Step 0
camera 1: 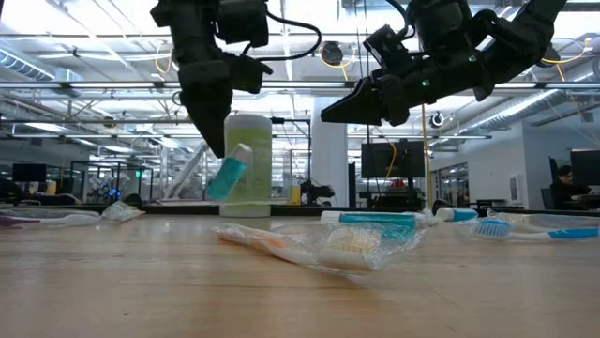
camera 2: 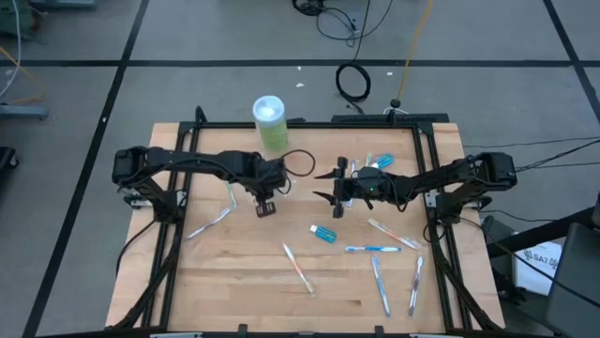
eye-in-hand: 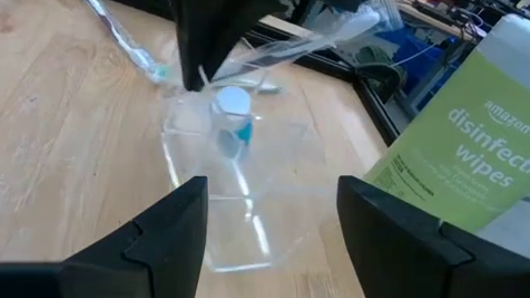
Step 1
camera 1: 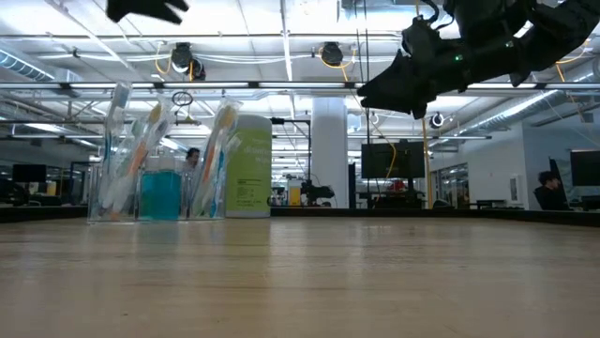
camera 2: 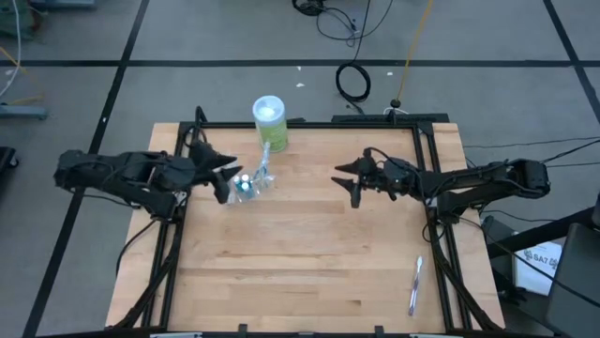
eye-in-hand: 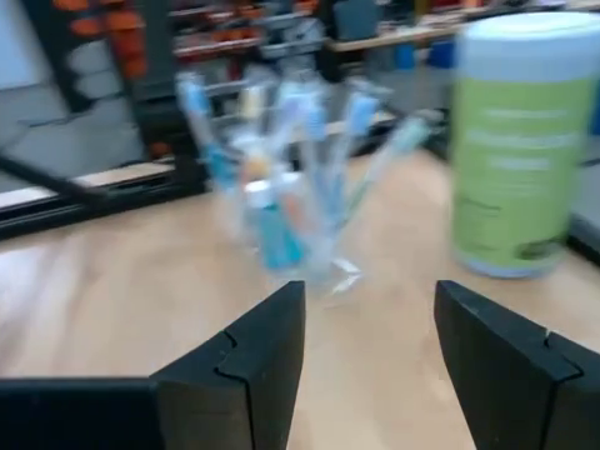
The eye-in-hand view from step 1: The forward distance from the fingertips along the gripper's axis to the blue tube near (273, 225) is 10.4 in.
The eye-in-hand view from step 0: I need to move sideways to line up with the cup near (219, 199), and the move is 1.0 in to the left.
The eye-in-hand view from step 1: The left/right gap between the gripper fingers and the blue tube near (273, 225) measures 2.6 in to the left.
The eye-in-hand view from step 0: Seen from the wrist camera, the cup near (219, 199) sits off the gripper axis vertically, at 4.2 in down.
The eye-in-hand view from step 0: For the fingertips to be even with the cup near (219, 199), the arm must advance 6.6 in.
